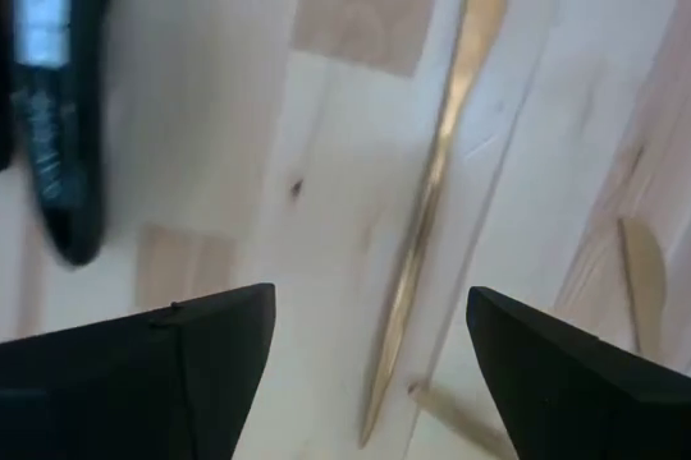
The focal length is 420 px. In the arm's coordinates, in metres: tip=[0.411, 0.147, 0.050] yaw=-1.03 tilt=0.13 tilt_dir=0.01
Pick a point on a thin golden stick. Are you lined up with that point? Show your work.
Thin golden stick: at (416, 243)
Going straight down, the gripper lands at: (350, 242)
Gap right in the picture ~ 0.026 m
Gap up in the picture ~ -0.001 m
Picture right, in the arm's axes = (cos(yaw), sin(yaw)) = (cos(-1.03), sin(-1.03)) = (0.515, -0.857)
Picture up, in the arm's axes = (-sin(yaw), cos(yaw)) = (0.857, 0.515)
Move = gap right * picture right + gap up * picture up = 0.026 * (0.515, -0.857) + (-0.001) * (0.857, 0.515) = (0.013, -0.023) m
New position = tip + move = (0.411, 0.147) + (0.013, -0.023) = (0.424, 0.124) m
Distance to move = sqrt(0.013**2 + (-0.023)**2) = 0.026 m
Lined up (within 0.02 m)? 0.026 >= 0.02, so no
